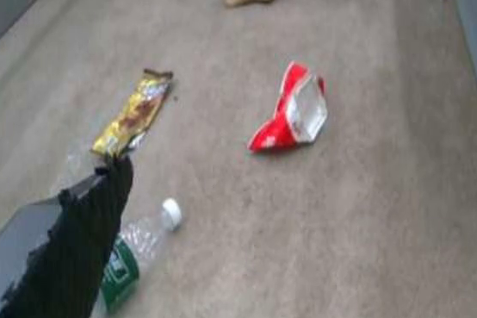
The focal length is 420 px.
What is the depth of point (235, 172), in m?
0.698
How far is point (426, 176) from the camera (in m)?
0.624
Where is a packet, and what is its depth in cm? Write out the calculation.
Location: (292, 110)
Endpoints: (276, 108), (320, 130)
Apparent size = sqrt((320 - 276)^2 + (130 - 108)^2) = 49 px
Actual size ≈ 8.1 cm
Depth = focal length * actual size / apparent size = 420 * 8.1 / 49 = 69.4 cm
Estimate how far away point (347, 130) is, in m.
0.715
